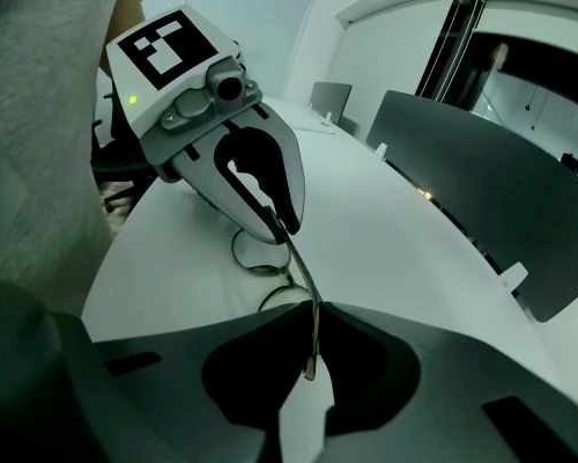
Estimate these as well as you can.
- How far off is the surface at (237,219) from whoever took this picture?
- 12.8 cm.
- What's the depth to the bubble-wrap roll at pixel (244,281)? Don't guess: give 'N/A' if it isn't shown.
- N/A
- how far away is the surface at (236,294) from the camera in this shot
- 14.0 cm.
